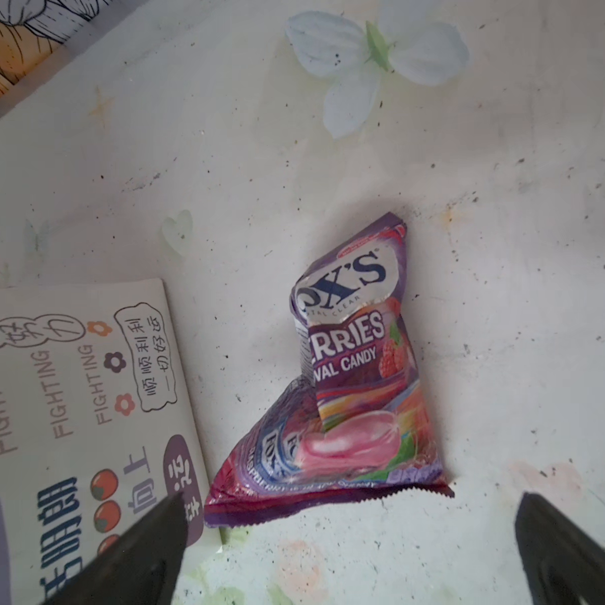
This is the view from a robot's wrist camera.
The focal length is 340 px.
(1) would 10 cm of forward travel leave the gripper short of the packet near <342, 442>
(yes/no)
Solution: No.
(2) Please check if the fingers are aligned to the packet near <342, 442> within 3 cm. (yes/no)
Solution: Yes.
